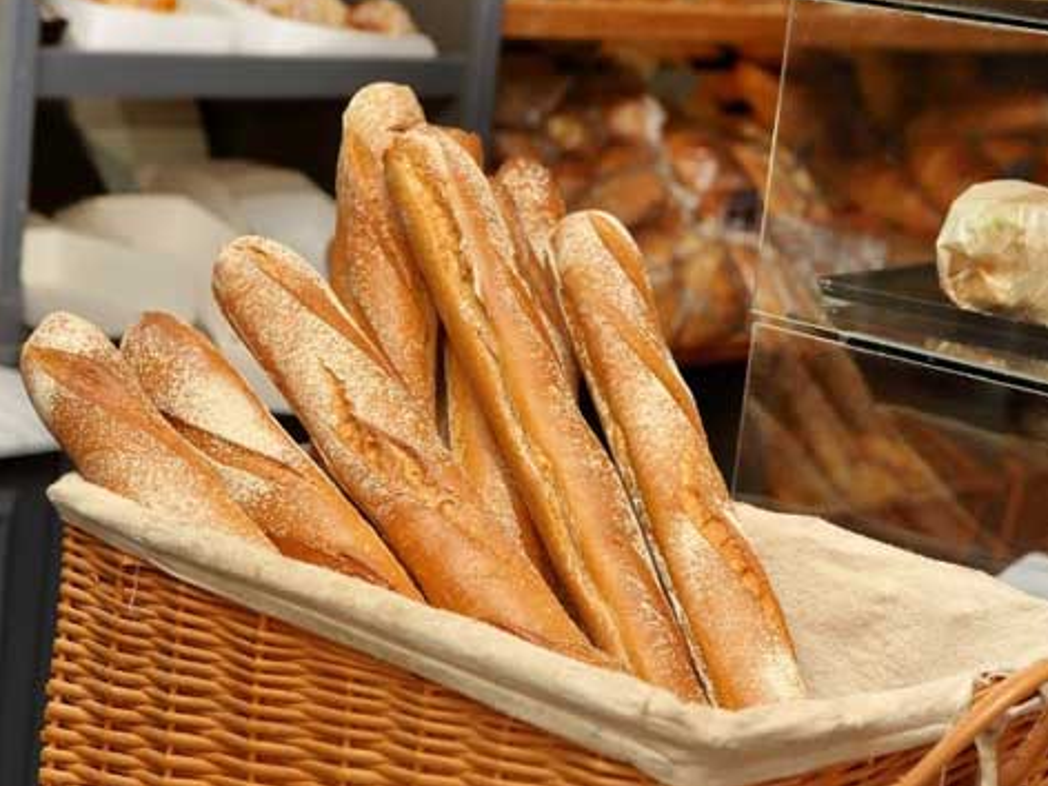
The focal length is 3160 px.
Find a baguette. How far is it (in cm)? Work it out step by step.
Position in the image: (533, 407)
Endpoints: (409, 132), (680, 696)
Size in pixels = √((680 - 409)² + (696 - 132)²) = 626 px
True size ≈ 41.2 cm
Distance = focal length · true size / size in pixels = 3160 · 41.2 / 626 = 208.0 cm
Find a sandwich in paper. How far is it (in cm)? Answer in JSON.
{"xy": [1044, 258], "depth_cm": 229.7}
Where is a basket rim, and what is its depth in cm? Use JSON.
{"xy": [538, 669], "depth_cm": 173.1}
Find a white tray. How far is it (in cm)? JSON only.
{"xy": [289, 32], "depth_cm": 343.1}
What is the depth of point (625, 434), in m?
2.104
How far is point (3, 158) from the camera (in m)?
3.110
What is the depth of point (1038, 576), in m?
2.283
